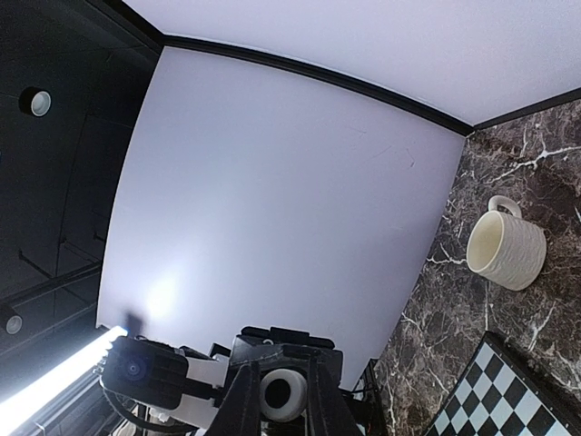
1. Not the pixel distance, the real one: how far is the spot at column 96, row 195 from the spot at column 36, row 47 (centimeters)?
178.4
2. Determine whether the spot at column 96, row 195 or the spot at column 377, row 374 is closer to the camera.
spot at column 377, row 374
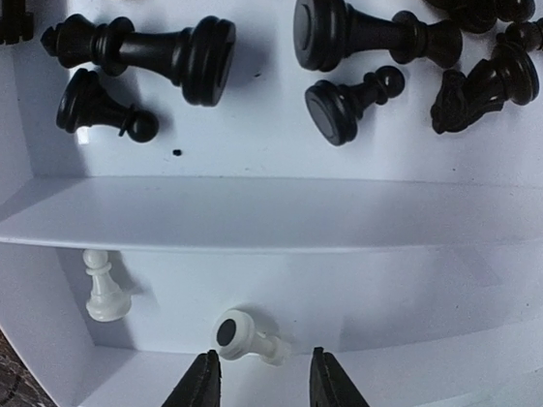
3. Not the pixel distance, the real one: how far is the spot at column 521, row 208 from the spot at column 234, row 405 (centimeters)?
12.0
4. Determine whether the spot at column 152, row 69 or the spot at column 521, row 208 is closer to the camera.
spot at column 152, row 69
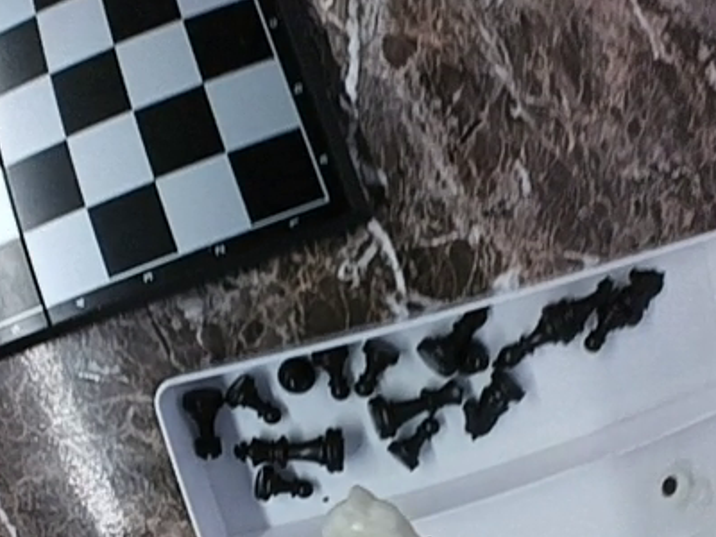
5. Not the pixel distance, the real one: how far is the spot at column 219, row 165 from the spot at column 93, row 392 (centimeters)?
11.4
